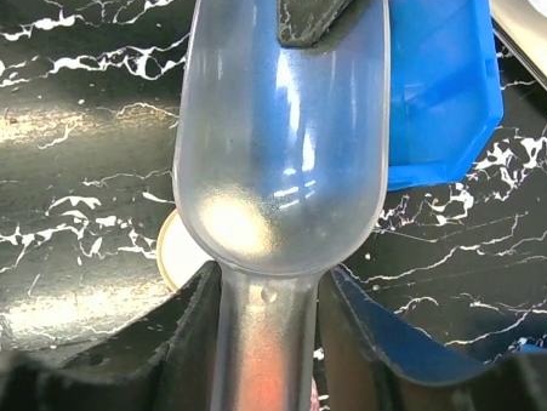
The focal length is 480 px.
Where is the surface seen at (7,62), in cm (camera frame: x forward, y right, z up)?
(35.7, -20.0, 10.8)

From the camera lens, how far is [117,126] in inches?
14.46

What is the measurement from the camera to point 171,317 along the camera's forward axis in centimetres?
9.9

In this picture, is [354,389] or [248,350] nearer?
[354,389]

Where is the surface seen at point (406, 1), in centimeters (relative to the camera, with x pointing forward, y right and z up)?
(38.8, 10.9, 16.7)

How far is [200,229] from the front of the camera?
132 millimetres

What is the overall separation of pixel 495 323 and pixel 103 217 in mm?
340

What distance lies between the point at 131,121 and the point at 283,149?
259 millimetres

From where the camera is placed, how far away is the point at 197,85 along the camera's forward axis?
0.146m

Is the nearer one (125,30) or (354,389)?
(354,389)

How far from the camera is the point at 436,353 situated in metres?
0.078

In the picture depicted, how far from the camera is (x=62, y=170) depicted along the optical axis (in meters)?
0.358

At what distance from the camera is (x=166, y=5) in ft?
1.247

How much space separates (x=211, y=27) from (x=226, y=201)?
0.058 m

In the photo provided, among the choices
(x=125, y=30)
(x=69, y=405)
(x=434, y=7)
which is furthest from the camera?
(x=125, y=30)

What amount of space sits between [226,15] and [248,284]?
0.085m

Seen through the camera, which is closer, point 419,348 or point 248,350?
point 419,348

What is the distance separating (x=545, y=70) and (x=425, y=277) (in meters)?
0.214

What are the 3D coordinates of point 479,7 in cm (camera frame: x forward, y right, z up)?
(30.0, 13.1, 12.6)

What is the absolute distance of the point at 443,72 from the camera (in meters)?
0.341

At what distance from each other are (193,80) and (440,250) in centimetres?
31.9

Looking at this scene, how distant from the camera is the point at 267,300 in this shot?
0.128m

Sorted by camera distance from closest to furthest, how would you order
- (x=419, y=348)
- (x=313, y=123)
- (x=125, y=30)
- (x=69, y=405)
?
1. (x=69, y=405)
2. (x=419, y=348)
3. (x=313, y=123)
4. (x=125, y=30)
